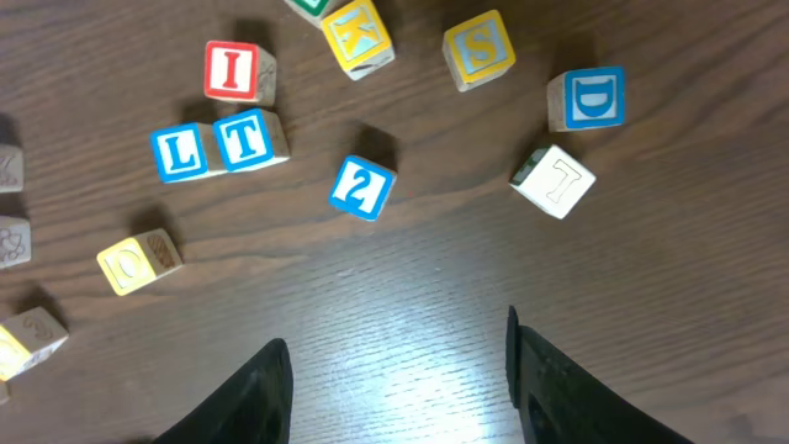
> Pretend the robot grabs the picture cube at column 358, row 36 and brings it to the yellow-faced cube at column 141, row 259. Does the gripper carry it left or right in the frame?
left
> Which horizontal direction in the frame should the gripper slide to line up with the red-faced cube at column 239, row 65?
left
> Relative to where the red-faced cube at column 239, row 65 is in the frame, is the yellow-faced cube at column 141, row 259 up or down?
down
